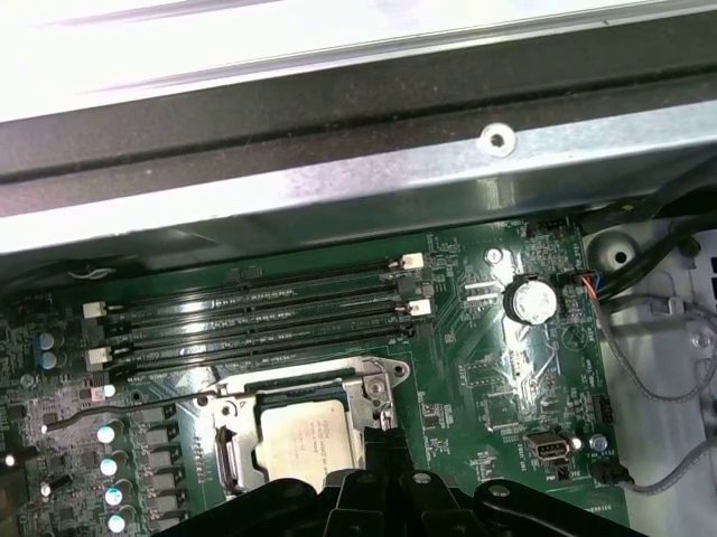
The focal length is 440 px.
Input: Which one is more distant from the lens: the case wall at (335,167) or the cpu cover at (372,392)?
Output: The cpu cover.
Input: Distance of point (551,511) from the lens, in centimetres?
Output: 9.8 centimetres.
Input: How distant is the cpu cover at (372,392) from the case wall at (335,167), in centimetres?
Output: 15.5 centimetres.
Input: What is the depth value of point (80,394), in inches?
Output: 8.3 inches.
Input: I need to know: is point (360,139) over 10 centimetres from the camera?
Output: No.
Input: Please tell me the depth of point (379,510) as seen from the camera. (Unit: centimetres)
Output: 9.2 centimetres.
